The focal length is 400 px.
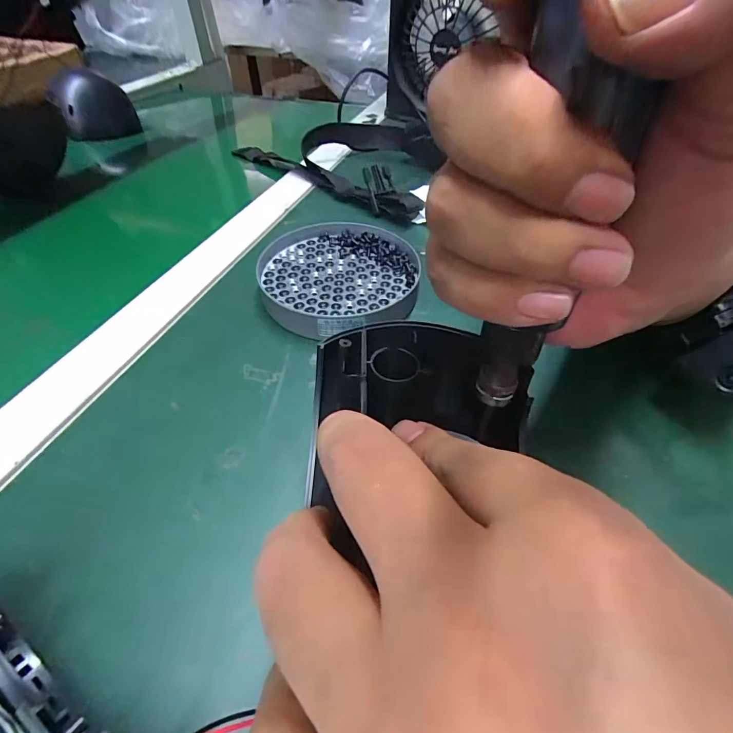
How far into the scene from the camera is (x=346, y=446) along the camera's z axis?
97mm

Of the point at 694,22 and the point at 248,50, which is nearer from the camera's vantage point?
the point at 694,22

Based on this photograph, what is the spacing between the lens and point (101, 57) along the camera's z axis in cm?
83.5

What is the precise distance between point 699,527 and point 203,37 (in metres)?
1.017

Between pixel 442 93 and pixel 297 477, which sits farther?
pixel 297 477

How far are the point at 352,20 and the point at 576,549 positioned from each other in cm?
95.6

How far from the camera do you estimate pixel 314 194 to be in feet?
1.307

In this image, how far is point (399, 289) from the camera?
0.280 metres

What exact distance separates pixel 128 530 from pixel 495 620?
0.575ft

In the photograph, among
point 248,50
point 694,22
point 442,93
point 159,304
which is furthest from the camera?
point 248,50

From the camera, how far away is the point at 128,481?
0.640 ft

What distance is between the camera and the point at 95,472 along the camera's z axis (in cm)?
19.8

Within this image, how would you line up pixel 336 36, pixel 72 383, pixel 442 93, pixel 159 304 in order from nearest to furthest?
pixel 442 93, pixel 72 383, pixel 159 304, pixel 336 36

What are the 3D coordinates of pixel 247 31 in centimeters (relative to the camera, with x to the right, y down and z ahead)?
(-23.8, -67.2, 80.1)

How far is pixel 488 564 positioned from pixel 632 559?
0.071 ft

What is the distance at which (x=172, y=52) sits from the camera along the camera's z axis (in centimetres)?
77.6

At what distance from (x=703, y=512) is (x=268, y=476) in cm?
20.6

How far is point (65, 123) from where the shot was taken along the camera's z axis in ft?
1.591

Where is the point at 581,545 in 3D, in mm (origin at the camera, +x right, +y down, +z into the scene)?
(34, 28, 63)

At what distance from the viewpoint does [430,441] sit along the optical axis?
13.6cm

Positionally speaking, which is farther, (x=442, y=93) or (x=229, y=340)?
(x=229, y=340)

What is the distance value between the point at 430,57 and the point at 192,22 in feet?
1.683

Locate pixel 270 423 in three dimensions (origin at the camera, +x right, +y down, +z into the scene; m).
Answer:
(-0.052, 0.031, 0.217)
